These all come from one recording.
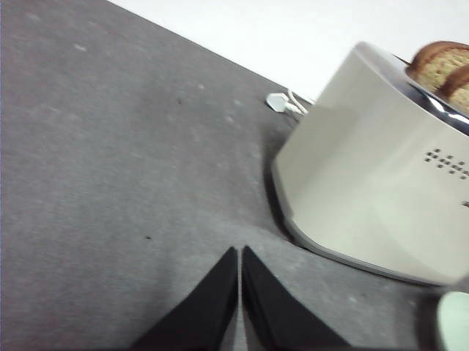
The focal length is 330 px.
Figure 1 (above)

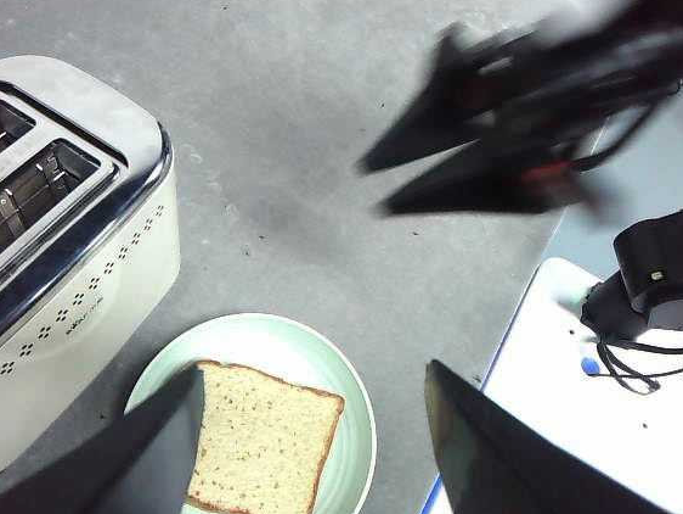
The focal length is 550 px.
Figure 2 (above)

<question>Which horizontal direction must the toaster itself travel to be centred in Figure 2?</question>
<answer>right</answer>
